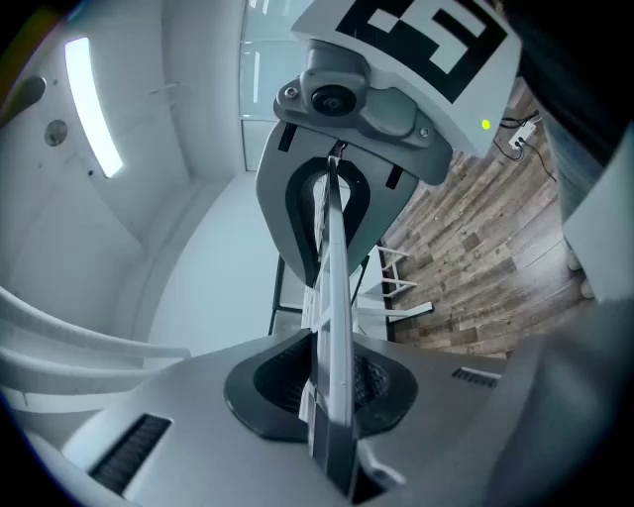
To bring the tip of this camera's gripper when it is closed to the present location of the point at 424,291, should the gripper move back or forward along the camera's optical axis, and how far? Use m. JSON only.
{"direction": "forward", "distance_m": 1.045}

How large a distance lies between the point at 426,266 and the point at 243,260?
1905 mm

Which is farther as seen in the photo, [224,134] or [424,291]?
[224,134]

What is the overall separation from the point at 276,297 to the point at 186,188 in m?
3.026

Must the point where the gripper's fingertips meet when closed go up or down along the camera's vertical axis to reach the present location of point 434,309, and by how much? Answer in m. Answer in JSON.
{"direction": "down", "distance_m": 0.412}

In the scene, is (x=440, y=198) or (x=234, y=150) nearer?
(x=440, y=198)

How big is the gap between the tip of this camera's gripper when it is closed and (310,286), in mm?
33

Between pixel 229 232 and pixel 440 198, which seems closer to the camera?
pixel 440 198

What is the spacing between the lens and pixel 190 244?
1.594 meters

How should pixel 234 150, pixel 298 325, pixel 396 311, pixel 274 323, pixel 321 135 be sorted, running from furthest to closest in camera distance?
pixel 234 150 > pixel 396 311 > pixel 298 325 > pixel 274 323 > pixel 321 135

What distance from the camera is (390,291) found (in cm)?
161.4

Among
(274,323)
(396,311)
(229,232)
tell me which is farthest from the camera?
(229,232)

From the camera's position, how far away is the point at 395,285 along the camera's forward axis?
1.549 meters

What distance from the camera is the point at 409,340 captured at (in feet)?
3.831

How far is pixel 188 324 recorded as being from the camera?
113.8 cm

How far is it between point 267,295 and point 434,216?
1812 millimetres

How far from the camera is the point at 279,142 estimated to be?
0.289 feet

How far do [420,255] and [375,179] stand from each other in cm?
155.1

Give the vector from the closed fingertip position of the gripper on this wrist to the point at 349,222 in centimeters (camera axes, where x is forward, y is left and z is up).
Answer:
(-1.5, -1.3, 7.4)

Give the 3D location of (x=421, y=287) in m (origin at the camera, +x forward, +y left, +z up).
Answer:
(1.200, -0.968, -0.317)

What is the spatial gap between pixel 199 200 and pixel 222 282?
1669mm

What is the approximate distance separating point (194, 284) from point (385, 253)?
89.68 inches

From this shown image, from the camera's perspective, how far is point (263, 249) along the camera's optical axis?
1.766 meters

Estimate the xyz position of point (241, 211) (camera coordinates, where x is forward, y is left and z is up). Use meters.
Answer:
(2.010, 1.099, 0.615)

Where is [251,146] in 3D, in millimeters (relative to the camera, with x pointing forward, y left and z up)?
(2076, 1095, 1804)

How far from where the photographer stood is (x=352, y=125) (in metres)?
0.062

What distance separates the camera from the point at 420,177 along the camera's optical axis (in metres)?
0.070
